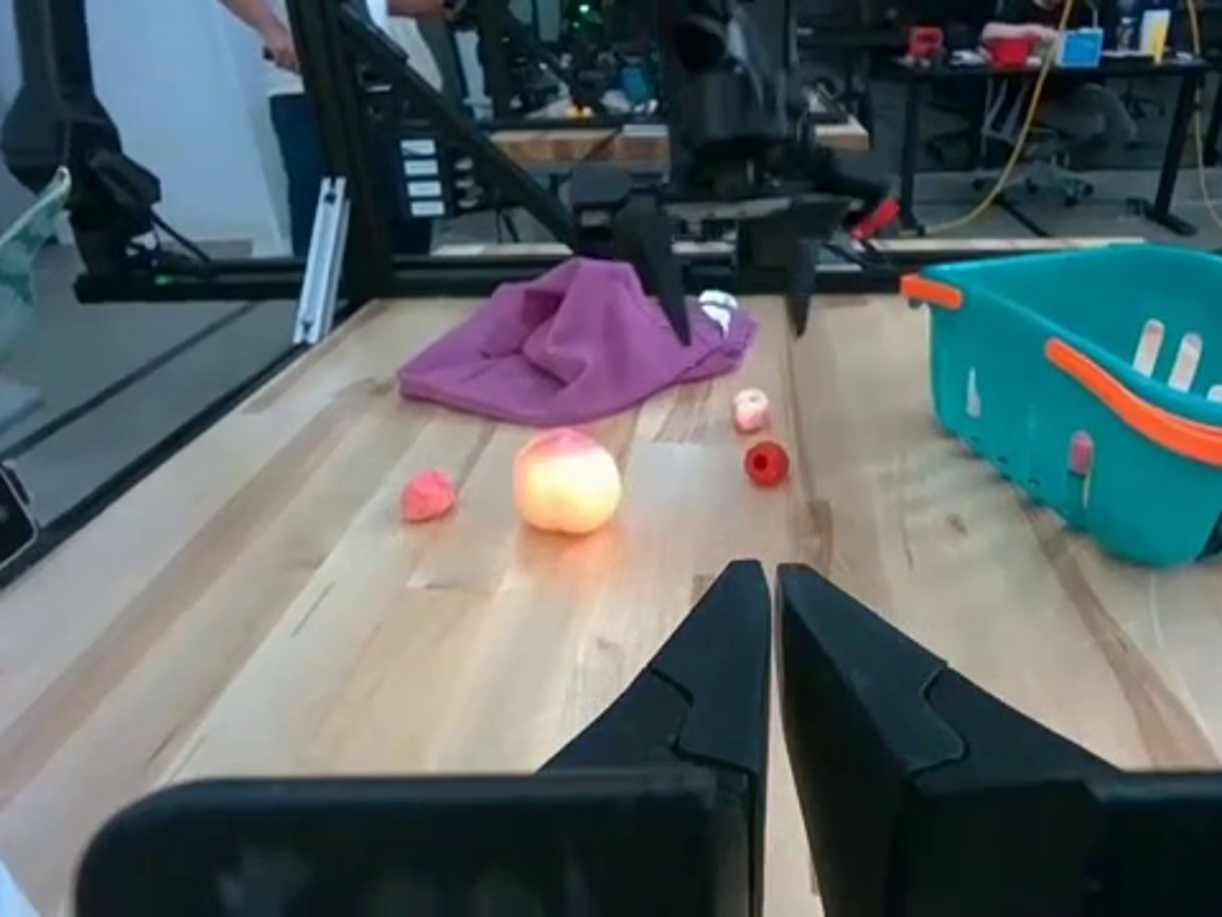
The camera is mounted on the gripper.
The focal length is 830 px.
Input: distance from camera to the peach located at (566, 469)?
Output: 0.390 m
Input: I'd like to know the width of the peach located at (566, 469).
Output: 0.050 m
